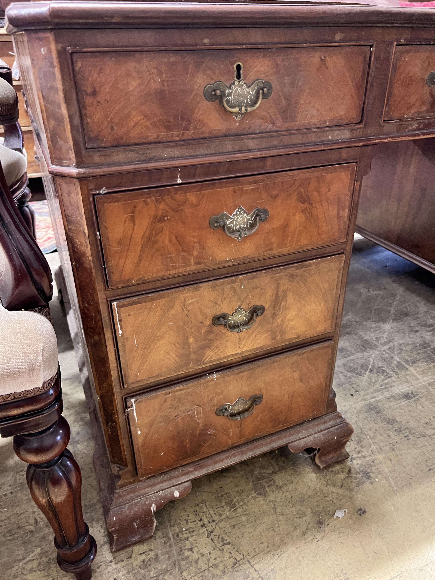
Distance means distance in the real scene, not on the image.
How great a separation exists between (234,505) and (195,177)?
779mm

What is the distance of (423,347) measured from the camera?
154cm

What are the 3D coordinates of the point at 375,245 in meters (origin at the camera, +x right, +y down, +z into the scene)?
(0.84, -0.24, 2.31)

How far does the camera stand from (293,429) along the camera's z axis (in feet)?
3.48

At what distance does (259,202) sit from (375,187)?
1.38m

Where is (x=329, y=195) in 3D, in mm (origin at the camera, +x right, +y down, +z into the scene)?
(206, -173, 796)

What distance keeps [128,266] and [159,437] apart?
39 cm

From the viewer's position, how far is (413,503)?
1032 millimetres

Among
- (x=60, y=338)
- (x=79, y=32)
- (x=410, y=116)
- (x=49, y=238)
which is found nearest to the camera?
(x=79, y=32)

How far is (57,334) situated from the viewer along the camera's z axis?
5.35ft

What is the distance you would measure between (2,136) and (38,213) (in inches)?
19.0

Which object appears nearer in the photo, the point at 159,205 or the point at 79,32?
the point at 79,32

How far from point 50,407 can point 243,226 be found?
16.9 inches

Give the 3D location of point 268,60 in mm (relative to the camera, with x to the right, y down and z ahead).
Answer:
(74, -337, 636)

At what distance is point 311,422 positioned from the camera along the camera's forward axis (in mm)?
1073

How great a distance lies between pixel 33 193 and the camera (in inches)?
118

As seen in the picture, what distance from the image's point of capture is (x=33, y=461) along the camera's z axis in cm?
69

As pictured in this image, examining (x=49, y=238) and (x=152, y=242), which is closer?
(x=152, y=242)

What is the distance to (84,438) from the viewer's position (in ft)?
4.00

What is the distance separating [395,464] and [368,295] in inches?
34.6

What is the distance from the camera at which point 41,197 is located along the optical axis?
2.94 m

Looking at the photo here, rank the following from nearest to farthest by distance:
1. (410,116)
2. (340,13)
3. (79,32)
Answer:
(79,32), (340,13), (410,116)

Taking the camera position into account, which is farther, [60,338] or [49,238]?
[49,238]
